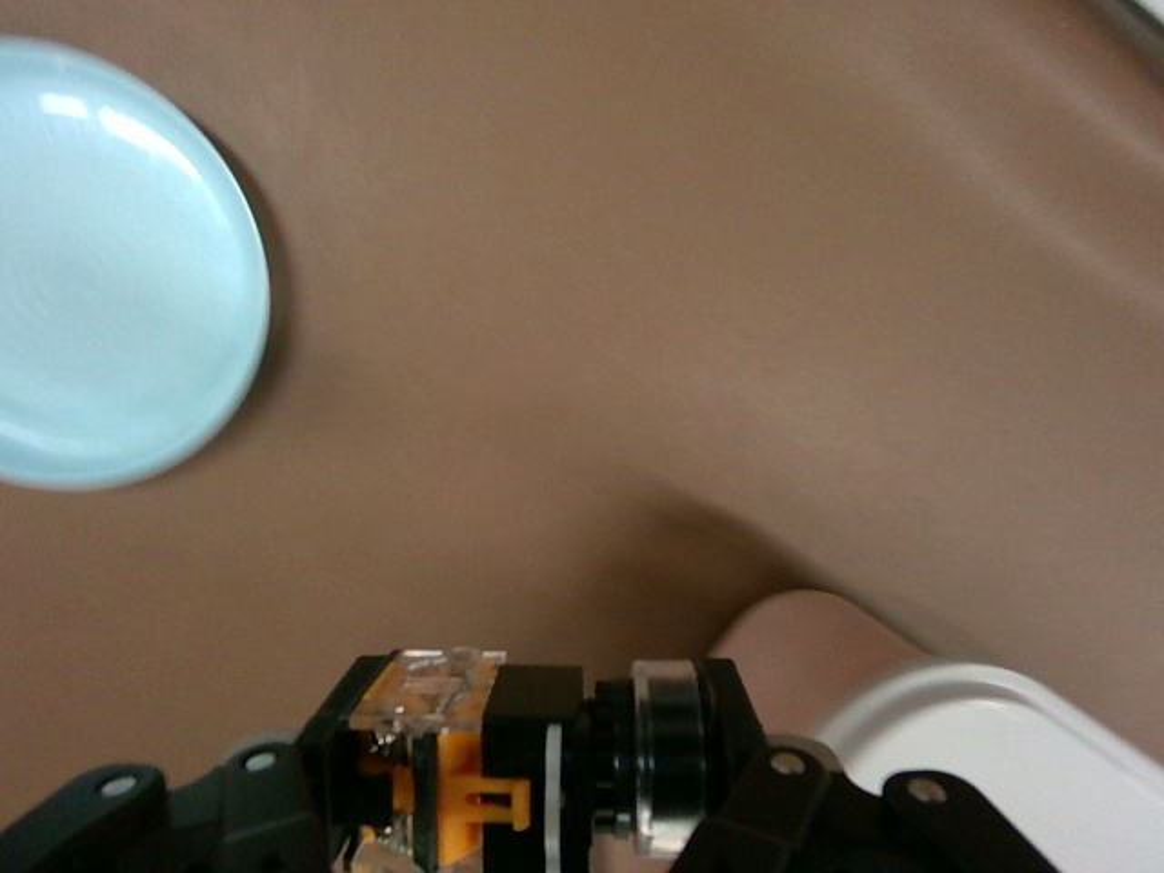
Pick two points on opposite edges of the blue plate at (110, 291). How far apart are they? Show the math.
True size ≈ 17.6 cm
Edge pixels: (135, 79), (135, 481)
Apparent size = 481 − 79 = 402 px
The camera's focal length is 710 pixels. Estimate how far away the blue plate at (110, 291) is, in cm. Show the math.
Depth = focal length × true size ÷ apparent size = 710 × 17.6 ÷ 402 = 31.1 cm
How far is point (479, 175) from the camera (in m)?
0.335
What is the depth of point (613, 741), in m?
0.126
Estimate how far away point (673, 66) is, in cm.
33.6
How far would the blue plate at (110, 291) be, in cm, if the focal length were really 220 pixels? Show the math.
Depth = focal length × true size ÷ apparent size = 220 × 17.6 ÷ 402 = 9.6 cm
